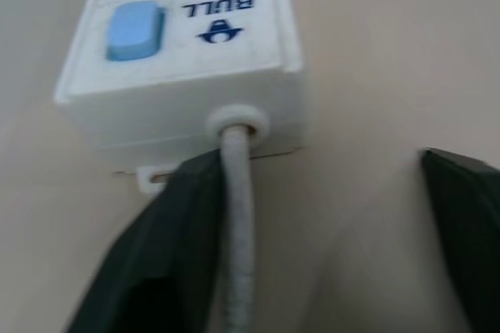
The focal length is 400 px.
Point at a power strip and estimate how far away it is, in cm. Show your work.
Pixel: (186, 48)
Edge pixels: (69, 53), (290, 8)
Apparent size = √((290 - 69)² + (53 - 8)²) = 226 px
True size ≈ 5.6 cm
Depth = focal length · true size / apparent size = 400 · 5.6 / 226 = 9.9 cm
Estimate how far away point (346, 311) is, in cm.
9.0
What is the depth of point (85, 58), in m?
0.10
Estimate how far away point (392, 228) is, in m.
0.10
